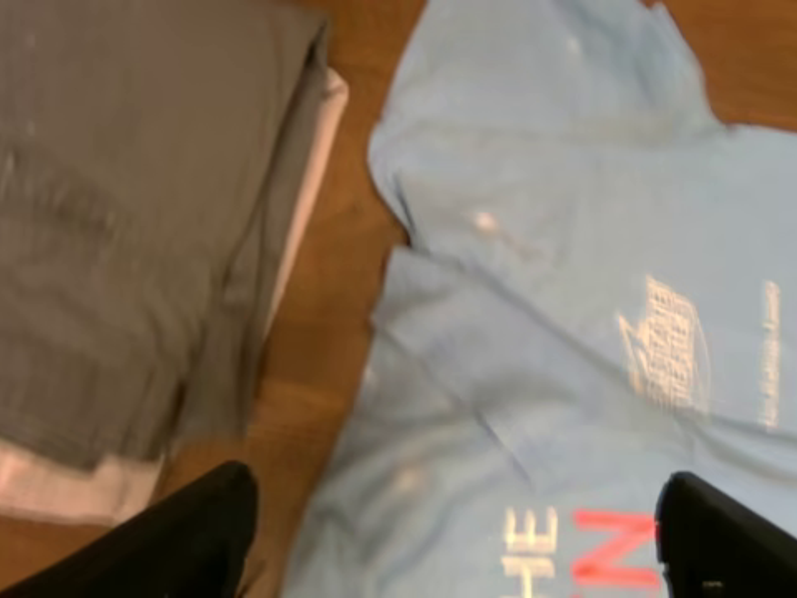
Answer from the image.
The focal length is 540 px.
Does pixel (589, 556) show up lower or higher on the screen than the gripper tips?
Lower.

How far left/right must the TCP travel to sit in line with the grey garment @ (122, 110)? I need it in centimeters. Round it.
17 centimetres to the left.

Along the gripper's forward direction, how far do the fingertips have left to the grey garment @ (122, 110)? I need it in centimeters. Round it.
21 centimetres.

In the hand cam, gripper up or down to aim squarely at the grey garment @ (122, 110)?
Up.

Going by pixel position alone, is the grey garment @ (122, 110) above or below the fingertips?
Above.

